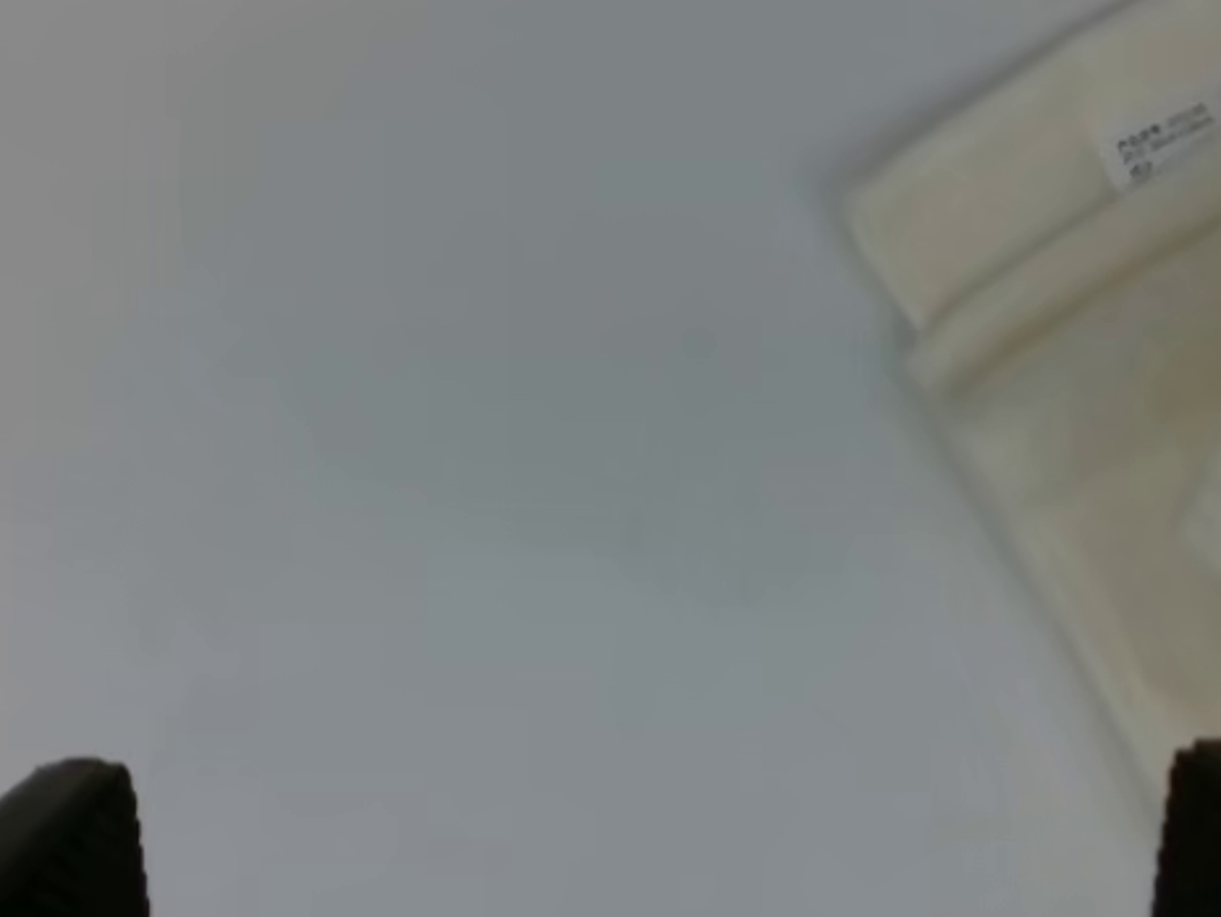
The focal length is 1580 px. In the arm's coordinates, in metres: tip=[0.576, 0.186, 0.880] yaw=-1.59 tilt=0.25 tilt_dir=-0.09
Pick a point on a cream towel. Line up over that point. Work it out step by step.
Cream towel: pixel (1175, 310)
Going straight down, the gripper lands at: (613, 481)
Offset right in the picture ≈ 0.091 m
Offset up in the picture ≈ 0.028 m
Picture right, in the arm's axes = (cos(yaw), sin(yaw)) = (cos(-1.59), sin(-1.59)) = (-0.019, -1.000)
Picture up, in the arm's axes = (-sin(yaw), cos(yaw)) = (1.000, -0.019)
Move = offset right * picture right + offset up * picture up = 0.091 * (-0.019, -1.000) + 0.028 * (1.000, -0.019) = (0.026, -0.092) m
Target = tip + move = (0.576, 0.186) + (0.026, -0.092) = (0.602, 0.094) m
Distance to move = sqrt(0.026^2 + (-0.092)^2) = 0.096 m
Lined up already (within 0.02 m)? 0.096 >= 0.02, so no
